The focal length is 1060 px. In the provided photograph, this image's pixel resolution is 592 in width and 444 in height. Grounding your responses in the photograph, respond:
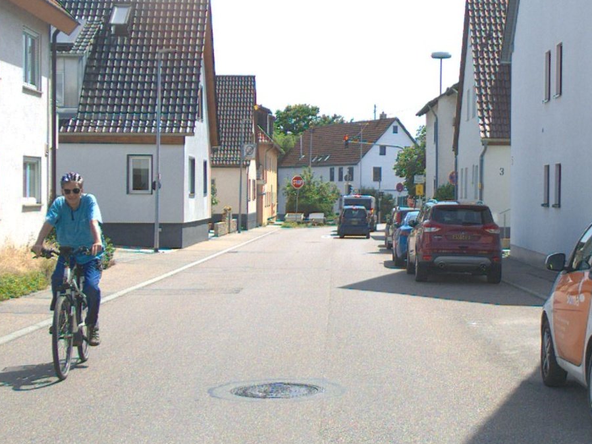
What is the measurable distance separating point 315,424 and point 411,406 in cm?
105

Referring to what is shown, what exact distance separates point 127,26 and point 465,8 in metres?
13.5

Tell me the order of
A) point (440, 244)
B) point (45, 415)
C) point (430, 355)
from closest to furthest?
point (45, 415) < point (430, 355) < point (440, 244)

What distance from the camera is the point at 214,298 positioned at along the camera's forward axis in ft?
59.2

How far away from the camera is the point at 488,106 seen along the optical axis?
37721 millimetres

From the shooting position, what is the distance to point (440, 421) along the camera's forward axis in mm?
7633

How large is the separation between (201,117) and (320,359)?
3312cm

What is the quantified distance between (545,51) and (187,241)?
1701 centimetres

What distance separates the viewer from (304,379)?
9.46 m

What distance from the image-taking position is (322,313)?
1533 cm

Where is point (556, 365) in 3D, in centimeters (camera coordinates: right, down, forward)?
(229, 120, 922)

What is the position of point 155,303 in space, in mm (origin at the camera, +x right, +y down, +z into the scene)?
(-2273, 1264, 17535)

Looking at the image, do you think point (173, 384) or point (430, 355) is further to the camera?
point (430, 355)

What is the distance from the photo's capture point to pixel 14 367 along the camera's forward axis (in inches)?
419

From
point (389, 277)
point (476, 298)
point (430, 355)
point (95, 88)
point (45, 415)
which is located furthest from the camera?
point (95, 88)

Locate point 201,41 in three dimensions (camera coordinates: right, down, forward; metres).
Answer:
(-3.58, -6.54, 40.66)

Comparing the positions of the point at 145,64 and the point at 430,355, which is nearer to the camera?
the point at 430,355

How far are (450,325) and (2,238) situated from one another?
37.3ft

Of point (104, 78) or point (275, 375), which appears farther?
point (104, 78)

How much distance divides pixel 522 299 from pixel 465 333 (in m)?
5.52

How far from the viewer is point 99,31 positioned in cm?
4102

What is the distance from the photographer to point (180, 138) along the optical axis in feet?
125

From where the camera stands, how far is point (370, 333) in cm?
1291
